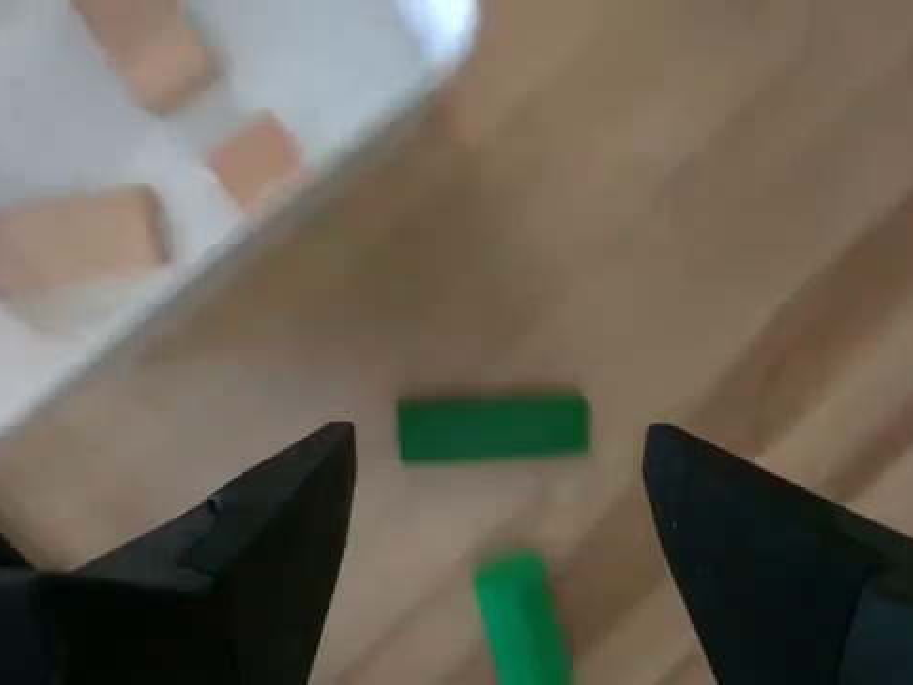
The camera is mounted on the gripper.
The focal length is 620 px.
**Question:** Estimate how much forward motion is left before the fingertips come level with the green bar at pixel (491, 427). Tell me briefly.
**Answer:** That'd be 11.7cm.

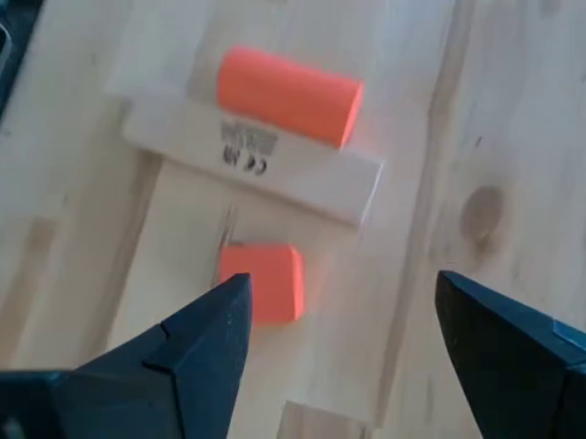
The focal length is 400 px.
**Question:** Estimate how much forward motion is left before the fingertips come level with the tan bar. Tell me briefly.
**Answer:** That'd be 8.7cm.

